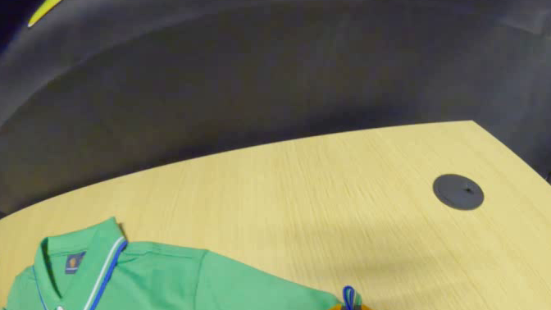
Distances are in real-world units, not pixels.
pixel [478, 161]–pixel [168, 120] distance ... 35.6 centimeters.
the table at [398, 240] camera distance ... 16.7 centimeters.
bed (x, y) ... Can't see any bed.
pixel of the round black grommet cap ... [457, 191]
pixel [375, 84] camera depth ... 29.0 centimeters.
